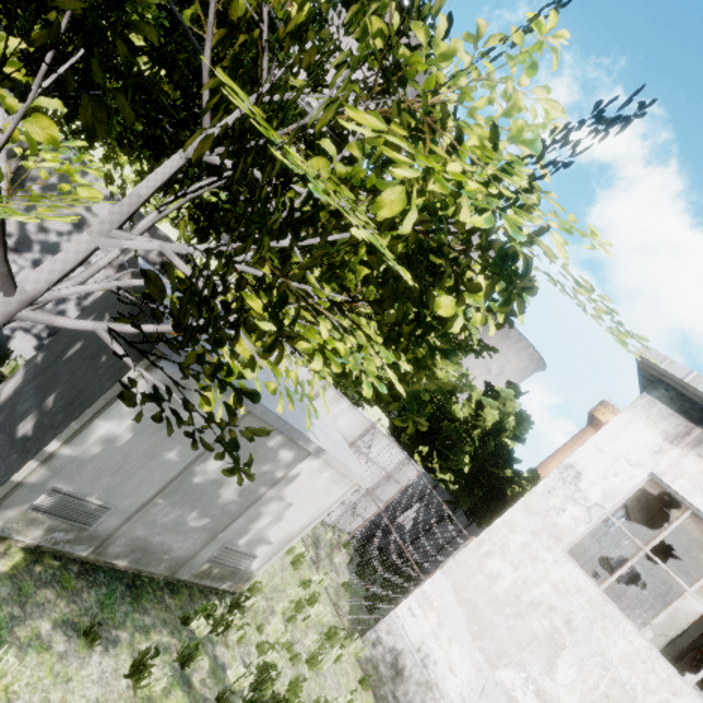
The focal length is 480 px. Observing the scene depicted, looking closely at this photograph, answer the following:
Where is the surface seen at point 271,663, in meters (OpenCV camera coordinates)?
(-1.50, 5.58, 9.13)

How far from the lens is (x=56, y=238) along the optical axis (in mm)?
7614

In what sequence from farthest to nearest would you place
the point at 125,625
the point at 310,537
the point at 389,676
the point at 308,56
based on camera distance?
1. the point at 310,537
2. the point at 389,676
3. the point at 125,625
4. the point at 308,56

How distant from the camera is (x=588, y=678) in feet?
33.7

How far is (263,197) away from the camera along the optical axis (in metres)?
2.61

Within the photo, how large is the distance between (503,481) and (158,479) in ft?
51.8

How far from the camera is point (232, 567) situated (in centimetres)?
900

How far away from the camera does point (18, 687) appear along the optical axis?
16.9 feet

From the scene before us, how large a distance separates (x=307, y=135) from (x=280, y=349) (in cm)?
452

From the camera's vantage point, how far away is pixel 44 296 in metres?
4.09

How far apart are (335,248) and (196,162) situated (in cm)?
169

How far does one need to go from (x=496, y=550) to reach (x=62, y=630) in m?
9.23

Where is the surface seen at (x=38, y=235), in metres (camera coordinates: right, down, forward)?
(-5.20, -1.94, 7.45)

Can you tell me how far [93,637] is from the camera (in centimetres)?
617

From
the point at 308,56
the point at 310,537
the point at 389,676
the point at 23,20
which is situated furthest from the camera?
the point at 310,537

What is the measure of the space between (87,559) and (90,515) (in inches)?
38.5

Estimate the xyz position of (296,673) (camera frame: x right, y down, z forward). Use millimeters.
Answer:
(-1103, 6100, 9718)

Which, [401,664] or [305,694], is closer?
[305,694]

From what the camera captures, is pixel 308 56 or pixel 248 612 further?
pixel 248 612

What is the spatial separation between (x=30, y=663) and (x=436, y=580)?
905 cm

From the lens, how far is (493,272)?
2709 mm

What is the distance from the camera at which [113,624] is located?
22.1 feet
